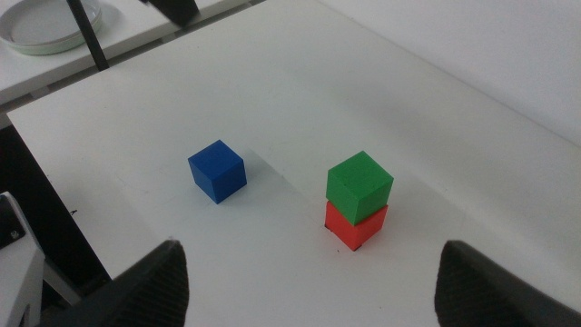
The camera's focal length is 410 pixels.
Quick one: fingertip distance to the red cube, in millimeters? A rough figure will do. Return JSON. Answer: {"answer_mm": 352}
